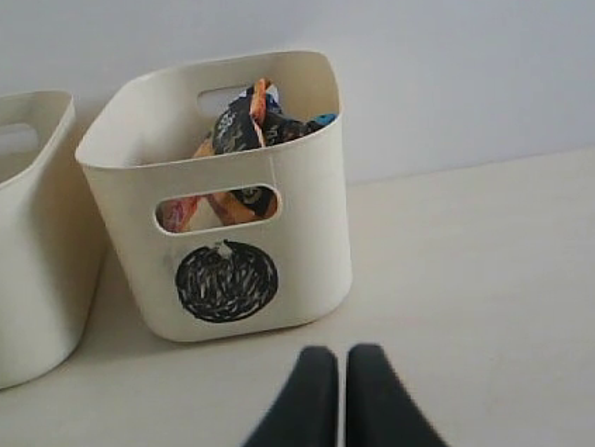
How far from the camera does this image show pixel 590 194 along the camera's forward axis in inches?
23.23

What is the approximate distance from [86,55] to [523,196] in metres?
0.411

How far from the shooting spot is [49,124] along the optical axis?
0.632 m

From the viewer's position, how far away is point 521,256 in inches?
20.55

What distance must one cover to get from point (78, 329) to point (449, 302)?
0.269 m

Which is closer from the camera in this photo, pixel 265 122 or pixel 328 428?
pixel 328 428

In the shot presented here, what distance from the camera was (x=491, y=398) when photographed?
1.303ft

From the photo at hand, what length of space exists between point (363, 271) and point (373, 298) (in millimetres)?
38

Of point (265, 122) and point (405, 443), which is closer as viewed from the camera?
point (405, 443)

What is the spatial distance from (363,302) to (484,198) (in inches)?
7.19

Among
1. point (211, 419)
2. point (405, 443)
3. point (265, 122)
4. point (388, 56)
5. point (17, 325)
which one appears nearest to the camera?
point (405, 443)

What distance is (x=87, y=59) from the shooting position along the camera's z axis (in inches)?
25.08

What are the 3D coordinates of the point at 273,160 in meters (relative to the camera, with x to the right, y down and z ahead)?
(-0.014, -0.038, 0.421)

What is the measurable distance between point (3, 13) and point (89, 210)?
19.4cm

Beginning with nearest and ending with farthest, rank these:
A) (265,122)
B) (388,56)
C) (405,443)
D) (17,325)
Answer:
(405,443)
(17,325)
(265,122)
(388,56)

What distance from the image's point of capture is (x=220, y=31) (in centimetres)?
62.2

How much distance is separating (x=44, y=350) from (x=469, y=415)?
0.944ft

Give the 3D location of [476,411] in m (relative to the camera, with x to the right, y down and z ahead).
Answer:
(0.101, 0.106, 0.390)

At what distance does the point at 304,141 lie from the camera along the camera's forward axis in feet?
1.382

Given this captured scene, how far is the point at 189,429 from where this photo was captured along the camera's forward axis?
16.61 inches

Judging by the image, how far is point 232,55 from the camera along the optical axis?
63.3 centimetres

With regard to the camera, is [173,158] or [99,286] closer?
[99,286]

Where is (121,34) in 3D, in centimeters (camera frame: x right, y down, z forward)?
(-15.4, -16.7, 62.5)
